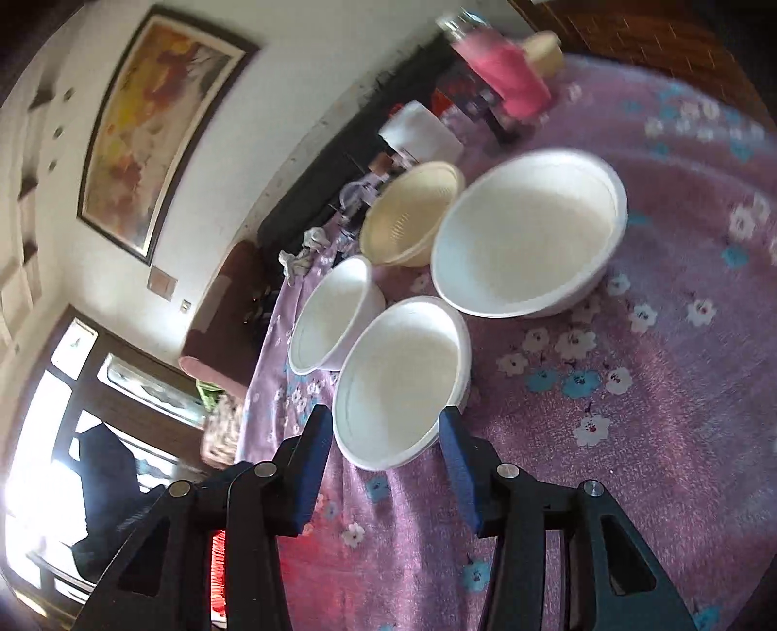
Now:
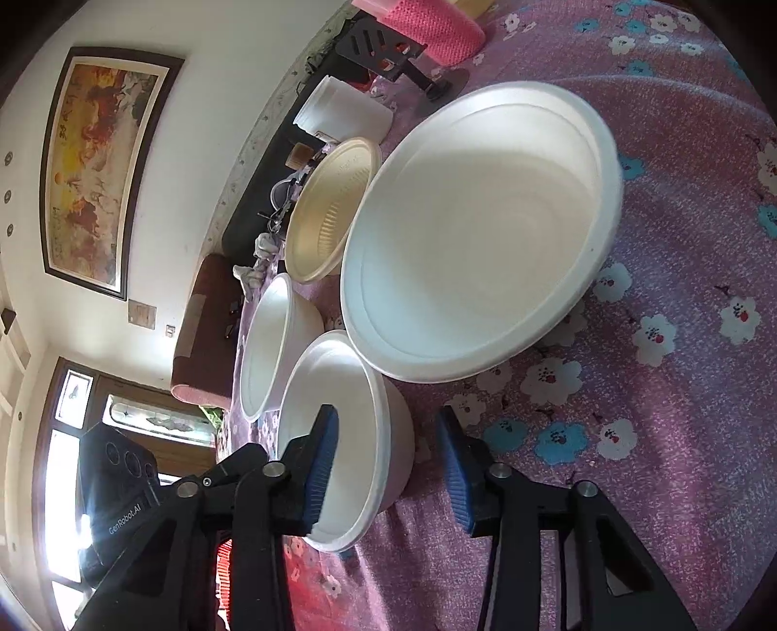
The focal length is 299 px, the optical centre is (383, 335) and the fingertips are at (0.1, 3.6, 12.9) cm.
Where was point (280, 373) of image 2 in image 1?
[350, 332]
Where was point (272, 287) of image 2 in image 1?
[341, 266]
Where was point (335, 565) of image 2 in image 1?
[362, 511]
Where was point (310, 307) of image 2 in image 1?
[376, 288]
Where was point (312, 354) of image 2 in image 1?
[392, 314]
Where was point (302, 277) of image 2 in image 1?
[378, 260]
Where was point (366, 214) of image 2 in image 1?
[454, 218]
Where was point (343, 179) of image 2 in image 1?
[418, 192]
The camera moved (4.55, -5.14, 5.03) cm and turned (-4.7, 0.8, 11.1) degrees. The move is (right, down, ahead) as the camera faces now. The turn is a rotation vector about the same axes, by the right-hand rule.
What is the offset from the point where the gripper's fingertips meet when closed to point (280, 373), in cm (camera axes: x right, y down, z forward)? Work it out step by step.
Match in image 1: (350, 332)
Lens distortion: too large to triangulate
Depth by eye ≈ 22.5 cm
Right of the camera ≈ -8.1 cm
Down from the camera ≈ 3.1 cm
Offset = (right, down, depth) - fingertips = (-8.1, 3.1, 22.5) - (0.1, 3.6, 12.9) = (-8.2, -0.5, 9.6) cm
Would closing now pinch that exact spot? no
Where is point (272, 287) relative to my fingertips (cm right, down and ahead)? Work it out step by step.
Match in image 1: (341, 266)
Lens distortion: too large to triangulate
Depth by eye ≈ 30.9 cm
Right of the camera ≈ -12.2 cm
Down from the camera ≈ -5.3 cm
Offset = (right, down, depth) - fingertips = (-12.2, -5.3, 30.9) - (0.1, 3.6, 12.9) = (-12.3, -8.9, 18.0) cm
Would closing now pinch that exact spot? no
